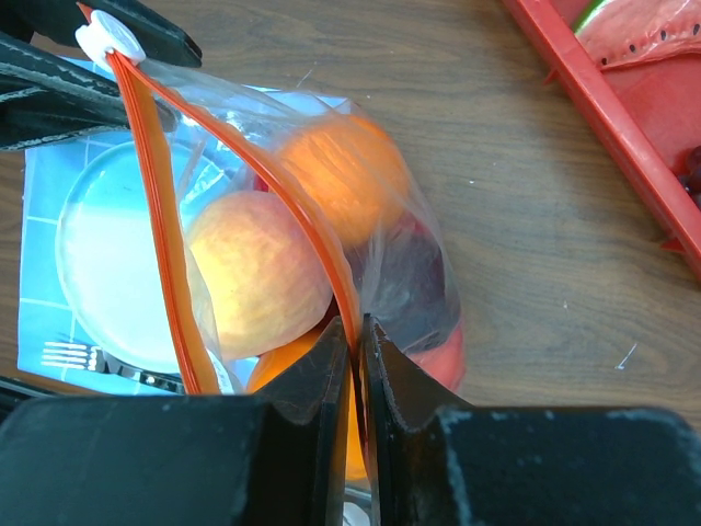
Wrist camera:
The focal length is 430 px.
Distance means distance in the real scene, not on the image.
Input: Based on this photo, what's the distance between pixel [83, 399] and pixel [337, 327]? No need to be exact.
Output: 4 inches
Input: Based on this photo, what's the distance between pixel [186, 408] and pixel [457, 397]? No need to be exact.
Output: 2 inches
Input: Based on this photo, what's the distance between pixel [219, 431] and pixel [91, 263]? No need to be exact.
Output: 17 inches
Input: Depth reading at pixel [91, 263]? No need to be exact.
Output: 16 inches
Input: depth of pixel [457, 397]
No need to be exact.
Output: 3 inches
